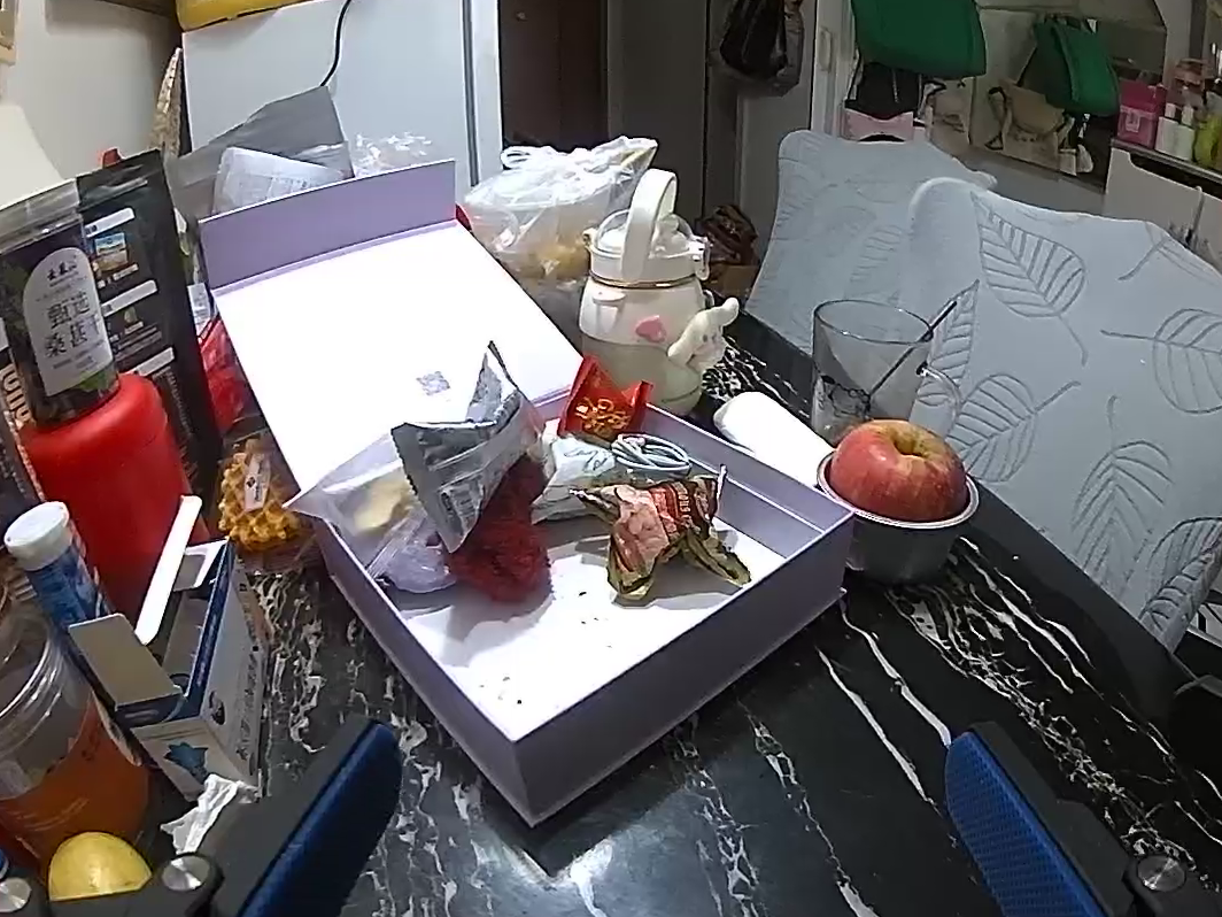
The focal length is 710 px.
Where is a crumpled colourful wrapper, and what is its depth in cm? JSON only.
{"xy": [663, 529], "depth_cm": 37.4}
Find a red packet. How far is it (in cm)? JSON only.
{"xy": [606, 407], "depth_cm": 43.4}
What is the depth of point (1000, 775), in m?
0.090
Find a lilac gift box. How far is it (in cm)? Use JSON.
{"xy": [670, 665], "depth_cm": 29.7}
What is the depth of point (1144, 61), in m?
1.453
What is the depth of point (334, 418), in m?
0.405
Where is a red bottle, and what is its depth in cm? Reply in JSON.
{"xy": [94, 482], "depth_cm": 26.2}
